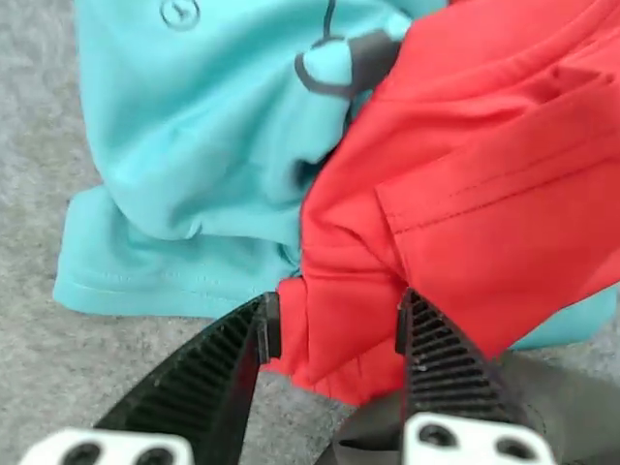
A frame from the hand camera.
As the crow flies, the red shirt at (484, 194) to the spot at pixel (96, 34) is 12 cm.
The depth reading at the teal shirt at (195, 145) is 14 cm.
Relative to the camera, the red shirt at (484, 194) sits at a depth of 13 cm.
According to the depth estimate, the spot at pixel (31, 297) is 19 cm from the camera.
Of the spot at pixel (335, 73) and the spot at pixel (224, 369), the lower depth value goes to the spot at pixel (224, 369).
